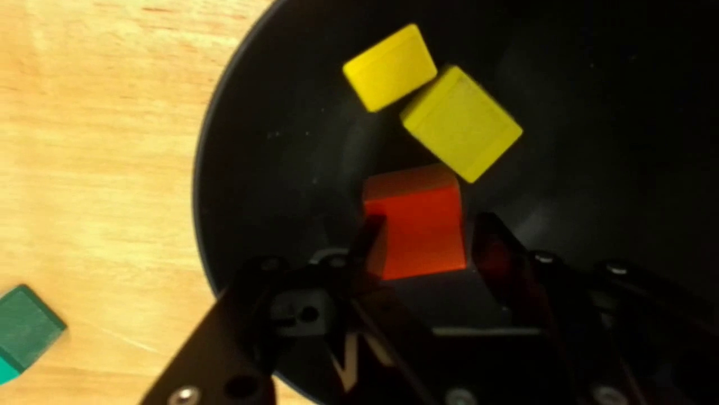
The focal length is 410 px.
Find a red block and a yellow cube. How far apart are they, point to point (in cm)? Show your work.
Red block: at (418, 219), depth ≈ 15.3 cm
Yellow cube: at (463, 127), depth ≈ 14.4 cm
Offset in the image plane ≈ 3.6 cm
Depth offset = 15.3 - 14.4 = 0.9 cm
Straight-line distance = √(offset in the image plane² + depth offset²) = √(3.6² + 0.9²) = 3.7 cm
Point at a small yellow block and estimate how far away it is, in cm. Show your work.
Position in the image: (391, 67)
Opposite edges: (376, 44), (407, 94)
Apparent size = √((407 - 376)² + (94 - 44)²) = 59 px
Actual size ≈ 1.9 cm
Depth = focal length × actual size / apparent size = 410 × 1.9 / 59 = 13.2 cm
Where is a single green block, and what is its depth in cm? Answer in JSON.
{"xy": [24, 326], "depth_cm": 20.0}
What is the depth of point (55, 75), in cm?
16.8
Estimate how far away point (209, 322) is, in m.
0.096
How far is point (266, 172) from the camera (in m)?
0.145
